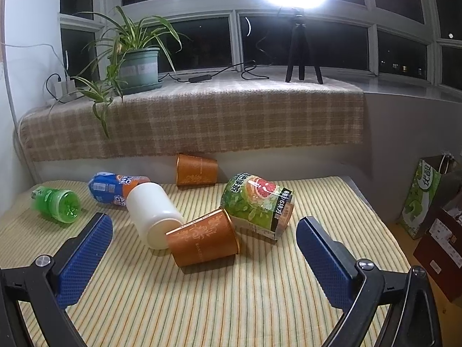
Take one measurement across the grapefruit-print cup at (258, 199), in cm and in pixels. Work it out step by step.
Physical size ≈ 7.8 cm
Edges: (247, 229), (266, 180)
Size in the image = √((266 - 247)² + (229 - 180)²) = 53 px
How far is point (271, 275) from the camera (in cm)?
24.8
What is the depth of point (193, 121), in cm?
45.8
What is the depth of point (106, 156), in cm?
50.6
